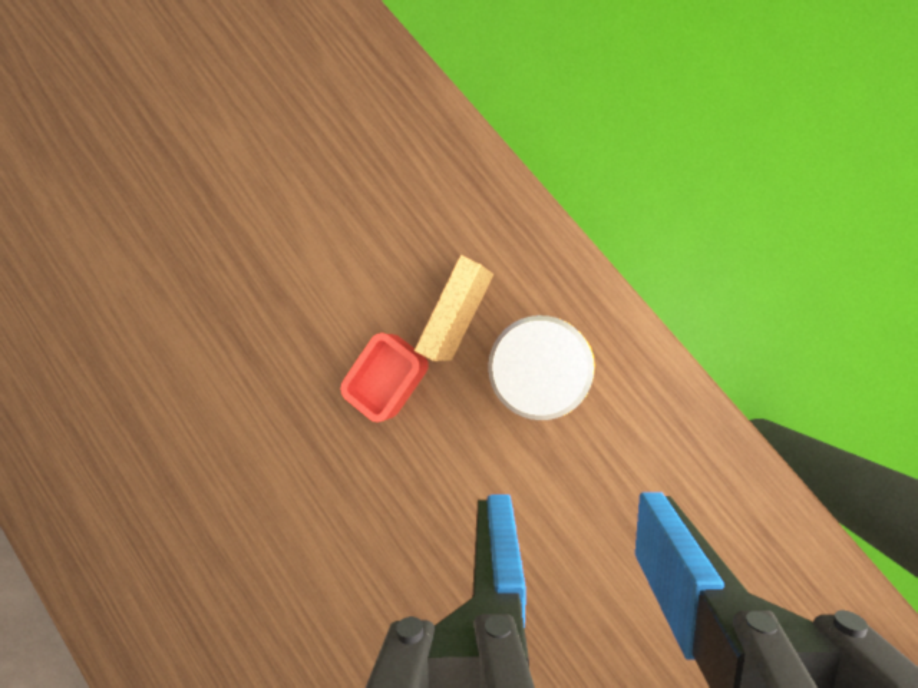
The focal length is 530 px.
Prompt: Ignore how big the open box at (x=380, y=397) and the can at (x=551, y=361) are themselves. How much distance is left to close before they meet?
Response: 0.080 meters

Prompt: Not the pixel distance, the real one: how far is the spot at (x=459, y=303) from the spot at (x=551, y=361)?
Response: 0.107 meters

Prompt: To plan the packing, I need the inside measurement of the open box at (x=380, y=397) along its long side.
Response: 0.061 meters

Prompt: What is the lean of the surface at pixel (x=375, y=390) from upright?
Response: 90 degrees

